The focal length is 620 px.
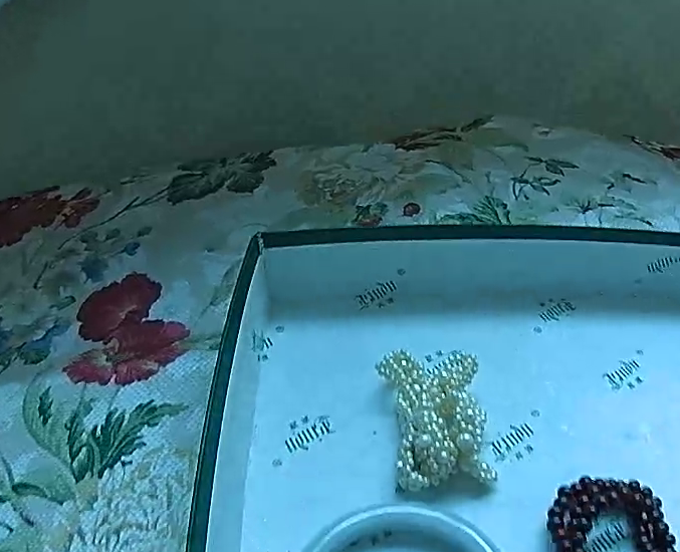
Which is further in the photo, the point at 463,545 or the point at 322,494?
the point at 322,494

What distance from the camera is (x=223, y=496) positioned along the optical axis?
0.184 meters

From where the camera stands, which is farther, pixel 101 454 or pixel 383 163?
pixel 383 163

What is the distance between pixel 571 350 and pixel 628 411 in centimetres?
3.7

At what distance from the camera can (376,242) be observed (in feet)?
0.848

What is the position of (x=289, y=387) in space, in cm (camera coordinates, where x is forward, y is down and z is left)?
(23.8, 4.3, 2.0)

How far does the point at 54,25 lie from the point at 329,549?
0.412 metres

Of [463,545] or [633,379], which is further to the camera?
[633,379]

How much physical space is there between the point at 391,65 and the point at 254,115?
0.106 meters

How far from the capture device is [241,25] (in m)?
0.422

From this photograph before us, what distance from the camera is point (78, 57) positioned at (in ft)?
1.366

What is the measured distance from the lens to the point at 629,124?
0.459 m

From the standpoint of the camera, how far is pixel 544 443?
8.20 inches

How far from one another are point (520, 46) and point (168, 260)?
301mm

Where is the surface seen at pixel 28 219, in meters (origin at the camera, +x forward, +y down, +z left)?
(0.404, -0.051, 0.222)

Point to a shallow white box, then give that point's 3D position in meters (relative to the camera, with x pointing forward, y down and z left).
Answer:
[269,293], at (0.269, 0.007, 0.030)

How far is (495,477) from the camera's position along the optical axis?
196mm

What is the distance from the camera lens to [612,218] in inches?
12.60
